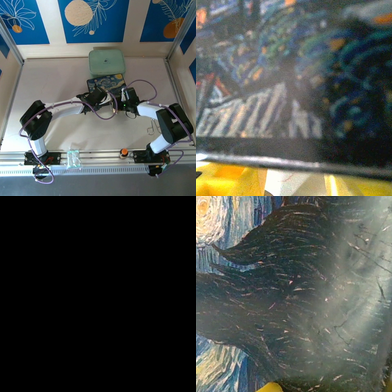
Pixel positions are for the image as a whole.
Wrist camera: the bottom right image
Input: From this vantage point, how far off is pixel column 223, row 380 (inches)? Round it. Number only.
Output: 4
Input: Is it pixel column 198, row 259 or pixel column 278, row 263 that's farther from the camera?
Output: pixel column 198, row 259
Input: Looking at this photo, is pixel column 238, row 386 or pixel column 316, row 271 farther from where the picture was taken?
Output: pixel column 238, row 386
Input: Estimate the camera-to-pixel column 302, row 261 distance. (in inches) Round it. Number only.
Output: 3
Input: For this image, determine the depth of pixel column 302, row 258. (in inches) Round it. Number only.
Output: 3
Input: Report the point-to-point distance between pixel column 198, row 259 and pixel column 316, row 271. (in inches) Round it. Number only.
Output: 2
